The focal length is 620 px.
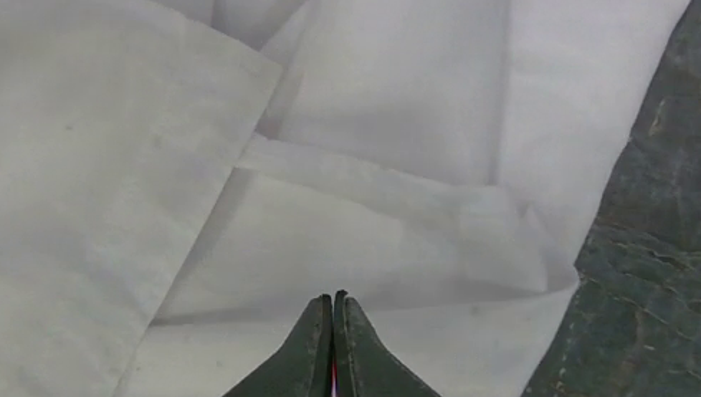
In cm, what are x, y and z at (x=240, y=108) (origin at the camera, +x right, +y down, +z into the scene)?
(-3.1, -2.5, 17.7)

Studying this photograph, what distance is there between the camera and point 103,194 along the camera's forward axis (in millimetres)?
173

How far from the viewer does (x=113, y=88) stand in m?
0.17

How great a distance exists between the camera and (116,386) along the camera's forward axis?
0.569 ft

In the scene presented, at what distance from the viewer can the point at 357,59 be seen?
18.3cm

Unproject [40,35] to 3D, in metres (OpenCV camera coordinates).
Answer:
(-0.087, -0.046, 0.174)

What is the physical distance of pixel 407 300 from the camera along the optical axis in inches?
7.08

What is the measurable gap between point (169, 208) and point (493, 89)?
105mm

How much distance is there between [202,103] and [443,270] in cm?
8.4

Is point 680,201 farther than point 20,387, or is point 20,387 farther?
point 680,201

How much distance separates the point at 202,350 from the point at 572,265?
0.12 meters

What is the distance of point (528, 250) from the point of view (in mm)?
183

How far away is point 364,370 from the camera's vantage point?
0.313 feet

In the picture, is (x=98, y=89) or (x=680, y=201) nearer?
(x=98, y=89)

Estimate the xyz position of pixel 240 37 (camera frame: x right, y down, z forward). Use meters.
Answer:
(-0.036, -0.051, 0.202)

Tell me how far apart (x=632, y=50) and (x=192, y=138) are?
5.45 inches

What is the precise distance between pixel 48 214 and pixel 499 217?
5.10 inches

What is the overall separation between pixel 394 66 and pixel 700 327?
130 mm

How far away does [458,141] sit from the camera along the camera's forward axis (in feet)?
0.63

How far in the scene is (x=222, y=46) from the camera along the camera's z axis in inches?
6.97
